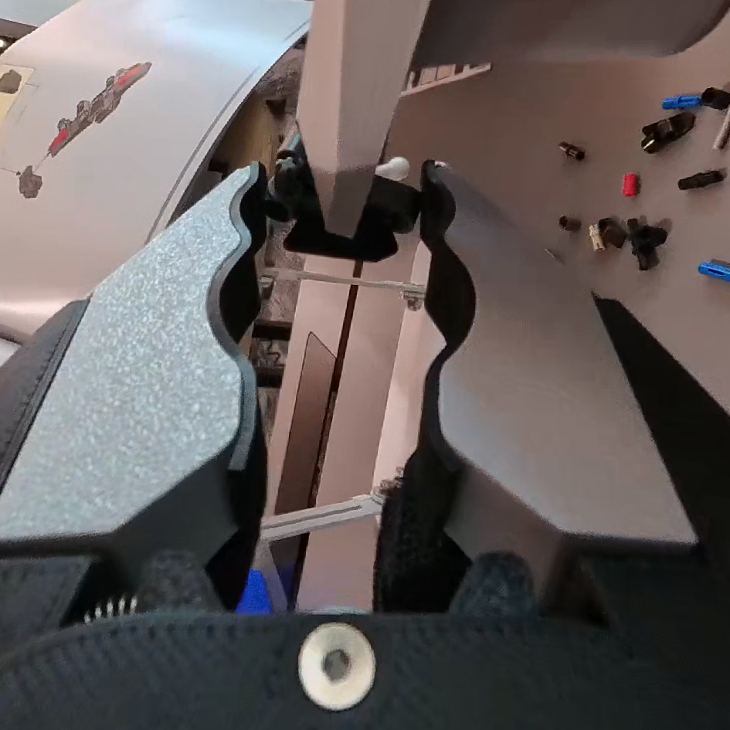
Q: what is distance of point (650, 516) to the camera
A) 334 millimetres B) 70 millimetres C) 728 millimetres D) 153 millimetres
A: B)
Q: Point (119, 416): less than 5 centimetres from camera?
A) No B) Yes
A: A)
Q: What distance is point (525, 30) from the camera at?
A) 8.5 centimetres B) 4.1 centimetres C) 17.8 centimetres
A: A)
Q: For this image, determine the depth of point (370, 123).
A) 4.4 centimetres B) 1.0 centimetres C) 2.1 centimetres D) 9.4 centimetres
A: D)
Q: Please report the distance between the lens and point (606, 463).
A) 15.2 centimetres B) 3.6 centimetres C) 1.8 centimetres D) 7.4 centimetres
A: D)
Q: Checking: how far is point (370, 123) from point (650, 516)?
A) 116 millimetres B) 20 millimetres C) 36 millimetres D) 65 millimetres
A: D)
